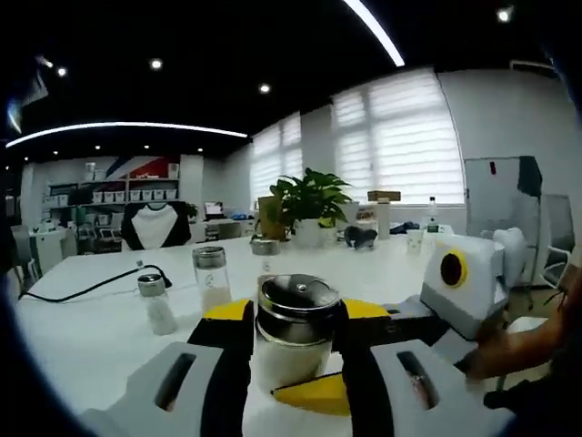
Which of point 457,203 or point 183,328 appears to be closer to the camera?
point 183,328

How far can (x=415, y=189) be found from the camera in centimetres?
187.3

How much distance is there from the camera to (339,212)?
2.974ft

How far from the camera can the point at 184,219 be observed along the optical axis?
970 mm

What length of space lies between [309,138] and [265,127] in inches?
54.69

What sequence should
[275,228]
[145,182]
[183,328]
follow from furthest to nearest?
[145,182] > [275,228] > [183,328]

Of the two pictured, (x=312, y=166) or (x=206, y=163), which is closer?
(x=312, y=166)

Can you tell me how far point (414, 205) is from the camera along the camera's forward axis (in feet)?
6.018

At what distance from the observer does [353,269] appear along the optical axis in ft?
1.698

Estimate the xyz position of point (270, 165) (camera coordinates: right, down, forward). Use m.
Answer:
(-0.530, -1.024, 3.703)

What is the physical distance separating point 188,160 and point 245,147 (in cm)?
166.5

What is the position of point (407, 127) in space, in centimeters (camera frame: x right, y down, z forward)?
(133.4, -107.7, 183.8)

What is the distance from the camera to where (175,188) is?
4.046m

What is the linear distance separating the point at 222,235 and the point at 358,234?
9.926 feet

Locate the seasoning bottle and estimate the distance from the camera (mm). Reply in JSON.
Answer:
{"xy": [296, 334], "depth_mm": 80}

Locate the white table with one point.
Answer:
(100, 328)

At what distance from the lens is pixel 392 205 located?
2.018 meters

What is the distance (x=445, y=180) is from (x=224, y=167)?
5265mm

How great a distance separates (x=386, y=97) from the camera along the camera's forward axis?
1961 millimetres
